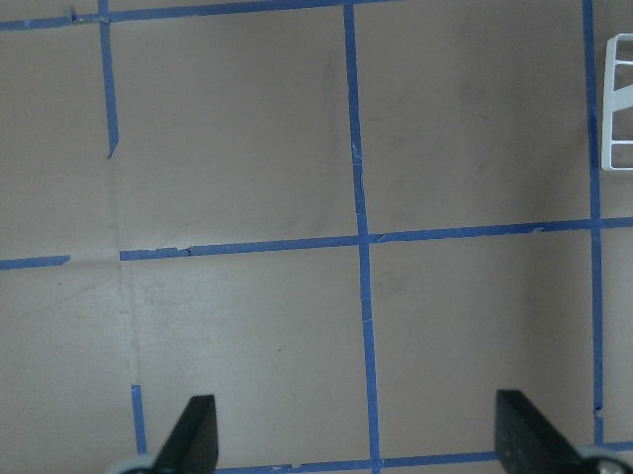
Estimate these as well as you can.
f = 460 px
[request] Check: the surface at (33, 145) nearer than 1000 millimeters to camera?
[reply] Yep.
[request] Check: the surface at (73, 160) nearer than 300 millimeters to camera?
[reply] Nope.
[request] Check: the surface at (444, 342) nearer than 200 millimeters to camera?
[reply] Nope.
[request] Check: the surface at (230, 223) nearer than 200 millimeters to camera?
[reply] Nope.
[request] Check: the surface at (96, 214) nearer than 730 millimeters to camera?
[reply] Yep.
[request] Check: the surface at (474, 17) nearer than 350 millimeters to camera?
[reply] Nope.
